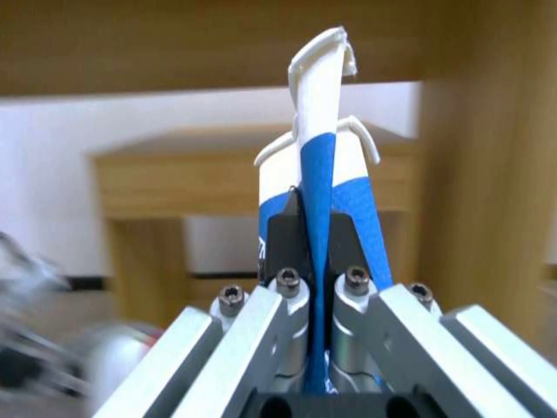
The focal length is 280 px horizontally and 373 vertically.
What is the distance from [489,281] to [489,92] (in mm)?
187

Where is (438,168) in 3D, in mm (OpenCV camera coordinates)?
(274, -53, 495)

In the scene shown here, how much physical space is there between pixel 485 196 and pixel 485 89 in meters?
0.107

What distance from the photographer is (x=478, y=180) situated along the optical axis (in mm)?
393

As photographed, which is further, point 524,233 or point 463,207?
point 463,207

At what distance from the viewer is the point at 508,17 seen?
13.10 inches

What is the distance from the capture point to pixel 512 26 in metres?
0.328

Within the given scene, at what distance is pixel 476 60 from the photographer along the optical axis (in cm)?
39.4

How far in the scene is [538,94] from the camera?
0.307 metres

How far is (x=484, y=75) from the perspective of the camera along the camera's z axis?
37.6 cm

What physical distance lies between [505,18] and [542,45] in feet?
0.185

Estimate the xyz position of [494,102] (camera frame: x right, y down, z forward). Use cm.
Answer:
(27.2, -10.2, 36.1)

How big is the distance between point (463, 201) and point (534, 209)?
9.6 cm

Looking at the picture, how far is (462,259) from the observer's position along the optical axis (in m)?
0.432

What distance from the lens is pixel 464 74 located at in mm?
419

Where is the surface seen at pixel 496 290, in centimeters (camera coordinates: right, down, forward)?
(28.0, 8.0, 36.7)

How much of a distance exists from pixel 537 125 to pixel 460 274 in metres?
0.193

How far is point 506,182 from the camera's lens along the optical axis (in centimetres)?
34.3
